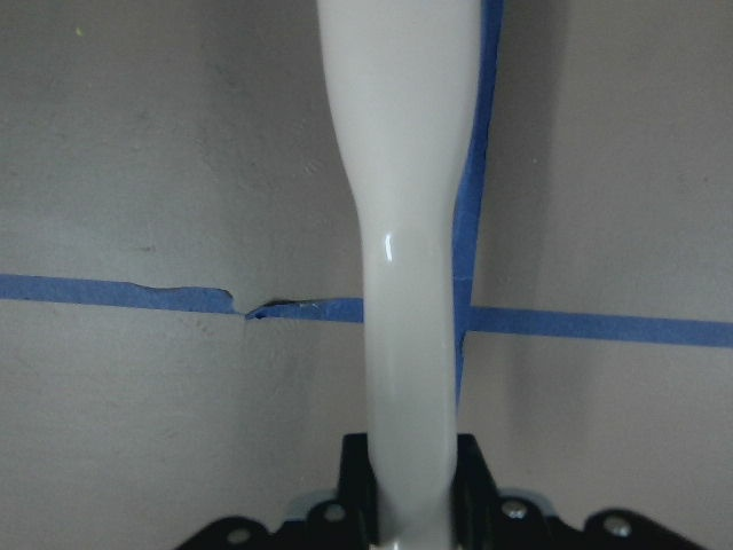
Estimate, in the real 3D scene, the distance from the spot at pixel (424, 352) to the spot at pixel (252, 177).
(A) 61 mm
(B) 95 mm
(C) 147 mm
(B)
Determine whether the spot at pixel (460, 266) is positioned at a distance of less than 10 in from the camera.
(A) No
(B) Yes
(B)
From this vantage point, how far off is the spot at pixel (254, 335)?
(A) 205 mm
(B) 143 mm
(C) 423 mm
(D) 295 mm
(A)
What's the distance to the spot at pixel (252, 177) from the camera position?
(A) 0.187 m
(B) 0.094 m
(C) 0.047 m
(A)
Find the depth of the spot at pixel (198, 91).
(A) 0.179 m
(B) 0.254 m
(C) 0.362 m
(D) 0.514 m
(A)
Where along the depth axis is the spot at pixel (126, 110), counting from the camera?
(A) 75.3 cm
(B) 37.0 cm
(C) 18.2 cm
(C)
